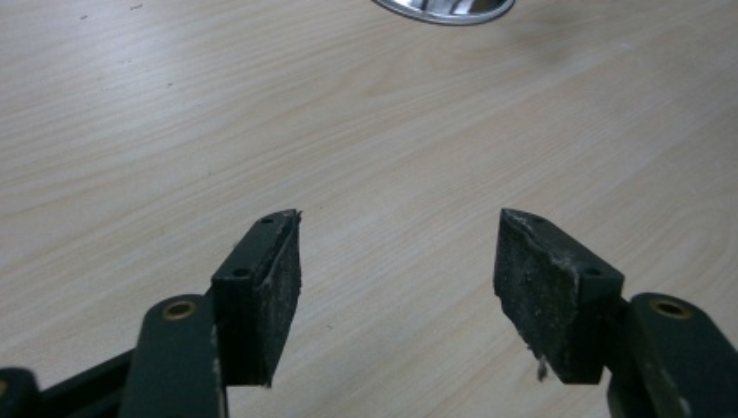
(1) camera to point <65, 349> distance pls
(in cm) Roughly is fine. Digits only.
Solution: 15
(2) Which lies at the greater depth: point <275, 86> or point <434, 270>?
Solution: point <275, 86>
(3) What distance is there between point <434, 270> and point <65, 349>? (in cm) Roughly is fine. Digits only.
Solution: 16
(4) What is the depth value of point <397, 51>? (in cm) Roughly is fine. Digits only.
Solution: 27
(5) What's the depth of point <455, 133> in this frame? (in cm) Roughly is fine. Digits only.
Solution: 23
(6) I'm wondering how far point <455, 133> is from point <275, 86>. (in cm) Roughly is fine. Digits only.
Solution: 12
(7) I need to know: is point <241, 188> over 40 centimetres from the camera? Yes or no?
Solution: No.
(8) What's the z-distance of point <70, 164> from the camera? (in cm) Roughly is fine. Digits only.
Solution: 19
